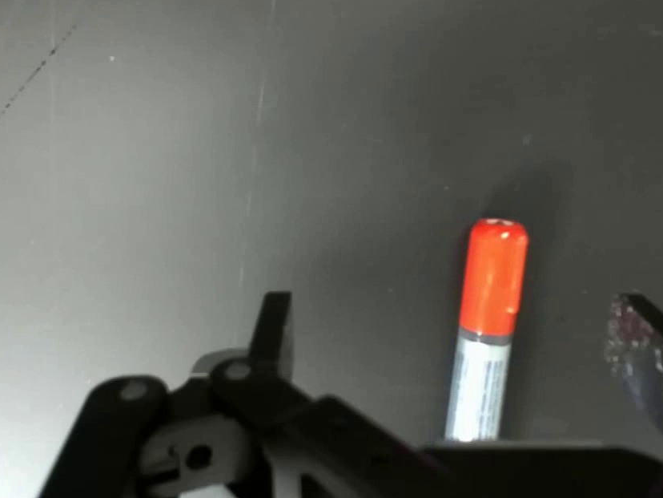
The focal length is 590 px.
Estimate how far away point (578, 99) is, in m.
0.194
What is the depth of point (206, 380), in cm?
11.3
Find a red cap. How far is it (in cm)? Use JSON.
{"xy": [496, 259], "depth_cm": 18.8}
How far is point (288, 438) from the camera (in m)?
0.090
